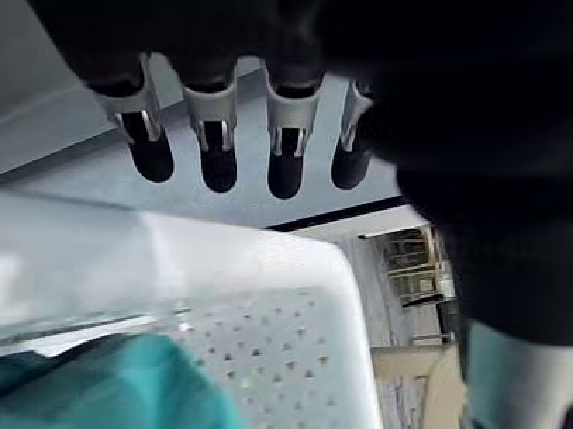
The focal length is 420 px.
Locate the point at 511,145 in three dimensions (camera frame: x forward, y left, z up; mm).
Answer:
(48, -24, 7)

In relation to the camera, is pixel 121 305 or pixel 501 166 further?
pixel 121 305

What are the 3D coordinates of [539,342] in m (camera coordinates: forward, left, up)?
(0.063, -0.037, -0.019)

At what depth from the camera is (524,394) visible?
0.08 m

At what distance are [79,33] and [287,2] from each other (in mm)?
33

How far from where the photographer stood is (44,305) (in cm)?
6.7

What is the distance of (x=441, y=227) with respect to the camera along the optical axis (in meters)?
0.06

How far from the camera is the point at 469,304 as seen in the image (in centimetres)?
7.0

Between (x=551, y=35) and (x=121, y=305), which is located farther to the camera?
(x=121, y=305)

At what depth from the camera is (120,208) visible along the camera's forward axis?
108mm

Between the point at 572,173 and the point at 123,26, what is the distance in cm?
5.9

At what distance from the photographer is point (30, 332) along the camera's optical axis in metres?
0.07

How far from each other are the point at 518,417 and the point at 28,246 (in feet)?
0.33

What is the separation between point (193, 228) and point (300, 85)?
0.06 metres

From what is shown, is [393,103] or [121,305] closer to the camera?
[393,103]

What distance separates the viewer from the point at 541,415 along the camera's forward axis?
82 mm

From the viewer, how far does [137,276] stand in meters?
0.09

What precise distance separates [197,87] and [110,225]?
0.04 metres

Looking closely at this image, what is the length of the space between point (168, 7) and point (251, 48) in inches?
0.44

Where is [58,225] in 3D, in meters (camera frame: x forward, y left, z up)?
(0.088, 0.048, -0.002)

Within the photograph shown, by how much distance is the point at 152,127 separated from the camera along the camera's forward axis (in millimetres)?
159
